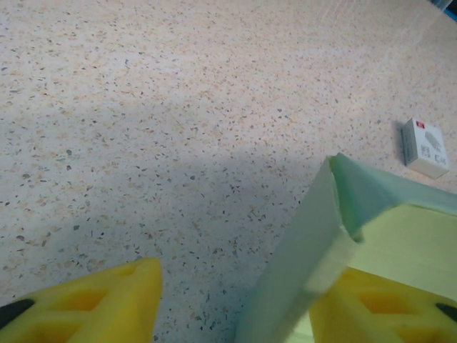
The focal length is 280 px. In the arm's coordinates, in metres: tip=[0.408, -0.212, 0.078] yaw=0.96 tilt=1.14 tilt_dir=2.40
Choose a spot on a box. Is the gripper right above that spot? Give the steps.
Box: pixel (425, 157)
Spot straight below the gripper: (200, 310)
Offset right in the image ≈ 0.184 m
Offset up in the image ≈ 0.125 m
Image right, in the arm's axes = (cos(yaw), sin(yaw)) = (cos(0.96), sin(0.96)) = (0.574, 0.819)
Image up, in the arm's axes = (-sin(yaw), cos(yaw)) = (-0.819, 0.574)
Move = offset right * image right + offset up * image up = 0.184 * (0.574, 0.819) + 0.125 * (-0.819, 0.574) = (0.003, 0.222) m
Target = tip + move = (0.408, -0.212) + (0.003, 0.222) = (0.411, 0.010) m
Length of the move = sqrt(0.003^2 + 0.222^2) = 0.222 m
Lined up (within 0.02 m)? 0.222 >= 0.02, so no
